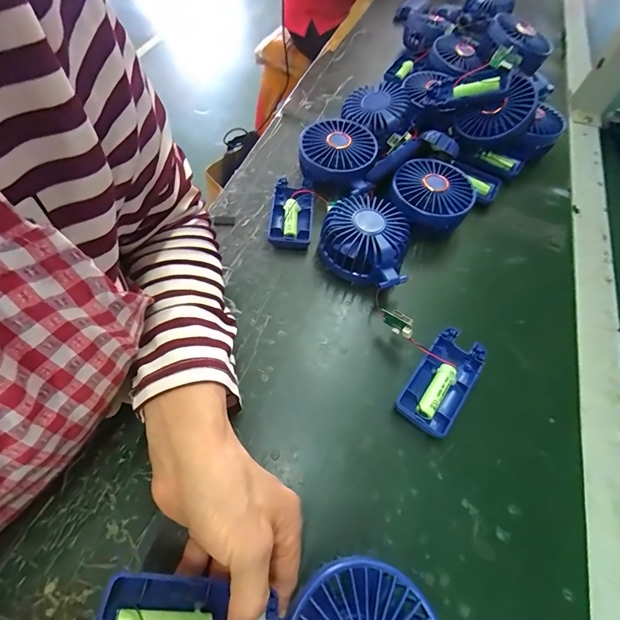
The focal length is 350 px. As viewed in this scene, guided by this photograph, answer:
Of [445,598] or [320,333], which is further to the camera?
[320,333]

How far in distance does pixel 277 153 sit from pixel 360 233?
193mm

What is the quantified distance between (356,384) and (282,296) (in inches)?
4.37

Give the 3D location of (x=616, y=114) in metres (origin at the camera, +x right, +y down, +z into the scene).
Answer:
(0.464, -0.295, 0.529)

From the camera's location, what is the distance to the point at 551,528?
0.253 m

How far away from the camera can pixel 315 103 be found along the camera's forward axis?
19.46 inches

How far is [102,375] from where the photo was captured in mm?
202

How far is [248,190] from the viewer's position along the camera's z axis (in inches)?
16.19

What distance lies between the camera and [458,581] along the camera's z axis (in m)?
0.238

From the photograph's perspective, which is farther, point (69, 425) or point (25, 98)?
point (69, 425)

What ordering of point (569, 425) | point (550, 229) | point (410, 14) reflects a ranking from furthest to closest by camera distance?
point (410, 14)
point (550, 229)
point (569, 425)

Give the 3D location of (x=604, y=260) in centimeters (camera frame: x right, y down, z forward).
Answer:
(33.1, -5.6, 39.3)

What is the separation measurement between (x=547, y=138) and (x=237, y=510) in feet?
1.735

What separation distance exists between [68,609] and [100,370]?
0.511 feet

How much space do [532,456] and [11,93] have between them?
0.378m

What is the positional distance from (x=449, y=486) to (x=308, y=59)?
0.969 metres

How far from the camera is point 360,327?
33.3cm

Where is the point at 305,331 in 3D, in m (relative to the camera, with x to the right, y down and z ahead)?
(-0.004, 0.020, 0.326)

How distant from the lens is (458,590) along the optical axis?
0.235 metres

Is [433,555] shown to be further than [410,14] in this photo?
No

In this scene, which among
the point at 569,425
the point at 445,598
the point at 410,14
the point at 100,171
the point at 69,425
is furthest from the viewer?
the point at 410,14

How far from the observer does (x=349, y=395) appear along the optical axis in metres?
0.298

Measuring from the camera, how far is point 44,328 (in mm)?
161
